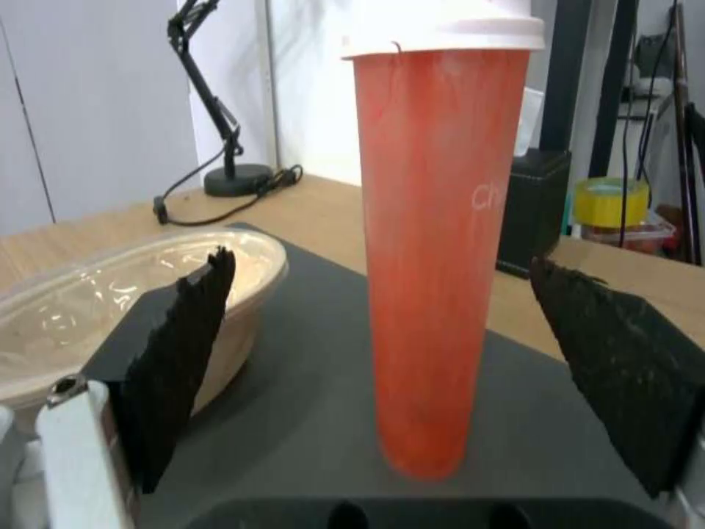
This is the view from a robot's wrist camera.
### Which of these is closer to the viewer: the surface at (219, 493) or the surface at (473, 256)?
the surface at (473, 256)

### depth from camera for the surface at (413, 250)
6.2 inches

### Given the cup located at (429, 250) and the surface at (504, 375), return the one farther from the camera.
the surface at (504, 375)

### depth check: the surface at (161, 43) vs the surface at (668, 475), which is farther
the surface at (161, 43)

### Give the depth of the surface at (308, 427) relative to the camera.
9.9 inches

